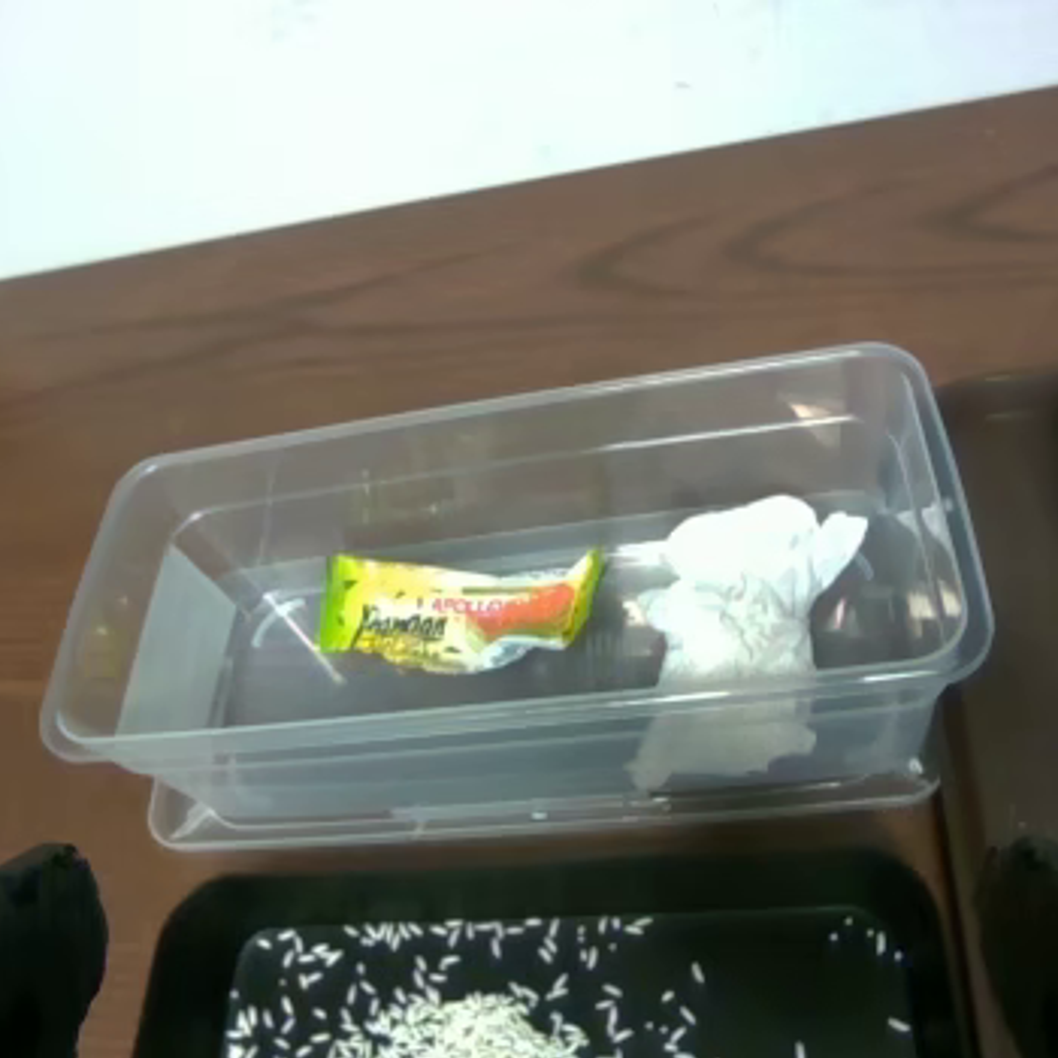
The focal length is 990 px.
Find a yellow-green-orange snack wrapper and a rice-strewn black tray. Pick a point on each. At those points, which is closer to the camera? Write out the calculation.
Yellow-green-orange snack wrapper: at (448, 621), depth ≈ 42.1 cm
Rice-strewn black tray: at (805, 932), depth ≈ 34.0 cm
Comparison: 34.0 < 42.1
Closer: rice-strewn black tray
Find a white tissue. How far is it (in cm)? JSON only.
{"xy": [757, 557], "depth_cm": 38.8}
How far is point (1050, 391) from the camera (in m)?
0.442
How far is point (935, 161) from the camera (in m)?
0.546
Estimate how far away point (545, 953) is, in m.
0.357
